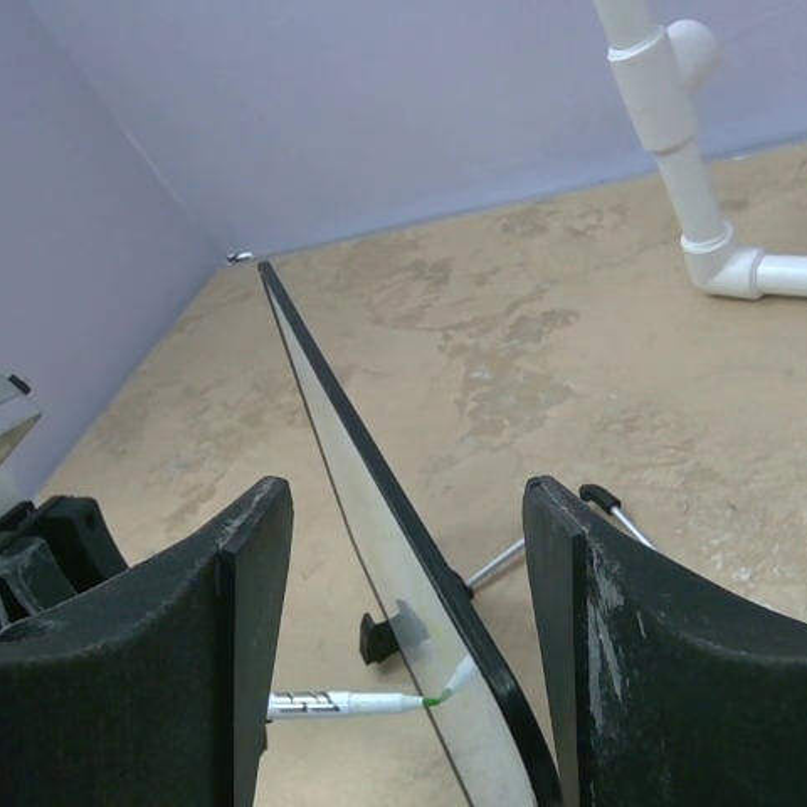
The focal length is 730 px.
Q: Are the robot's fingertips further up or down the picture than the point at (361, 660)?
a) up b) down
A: a
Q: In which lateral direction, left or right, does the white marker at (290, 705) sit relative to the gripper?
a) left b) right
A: a
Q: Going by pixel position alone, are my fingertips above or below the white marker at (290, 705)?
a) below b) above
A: b
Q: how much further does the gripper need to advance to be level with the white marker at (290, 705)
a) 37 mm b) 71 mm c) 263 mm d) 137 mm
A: a
